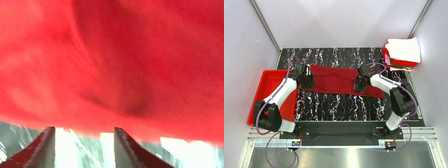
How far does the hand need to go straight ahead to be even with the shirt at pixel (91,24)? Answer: 4 centimetres.
